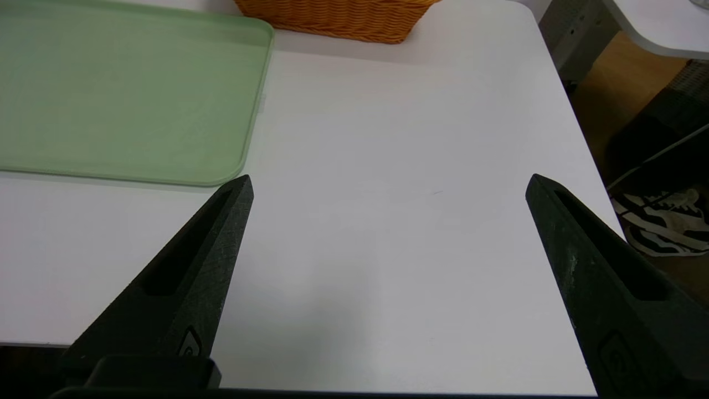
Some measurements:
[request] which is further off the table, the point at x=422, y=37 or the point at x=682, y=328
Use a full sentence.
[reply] Of the point at x=422, y=37 and the point at x=682, y=328, the point at x=682, y=328 is higher.
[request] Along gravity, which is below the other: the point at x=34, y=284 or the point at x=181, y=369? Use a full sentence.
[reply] Of the point at x=34, y=284 and the point at x=181, y=369, the point at x=34, y=284 is lower.
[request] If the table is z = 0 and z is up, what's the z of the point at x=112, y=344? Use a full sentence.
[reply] Measured up from the table, the point at x=112, y=344 is at 22.9 centimeters.
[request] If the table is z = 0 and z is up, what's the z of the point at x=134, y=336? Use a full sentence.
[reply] The point at x=134, y=336 is 22.9 centimeters above the table.
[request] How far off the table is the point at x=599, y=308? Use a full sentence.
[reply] Measured up from the table, the point at x=599, y=308 is at 22.7 centimeters.
